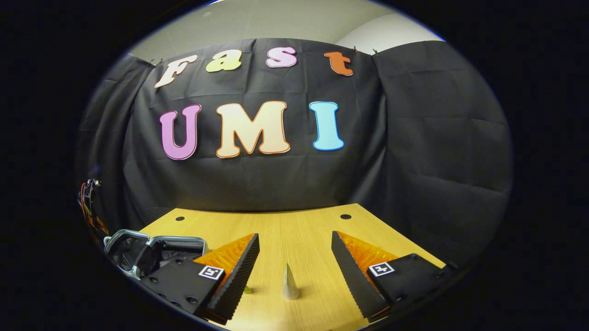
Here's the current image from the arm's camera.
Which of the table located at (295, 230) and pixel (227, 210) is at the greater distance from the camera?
pixel (227, 210)

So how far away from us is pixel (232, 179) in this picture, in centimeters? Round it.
69 centimeters

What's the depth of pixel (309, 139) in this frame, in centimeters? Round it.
74 centimeters

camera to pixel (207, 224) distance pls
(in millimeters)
574 millimeters

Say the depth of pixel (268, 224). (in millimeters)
627 millimeters

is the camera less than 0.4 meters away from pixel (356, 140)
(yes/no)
no

